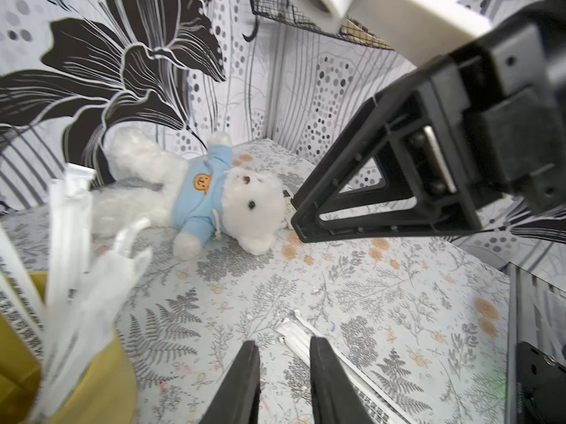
How far ahead along the tool axis is the fluffy teddy from the TCP?
about 294 millimetres
Please say if the fluffy teddy is on the left or right of the tool.
left
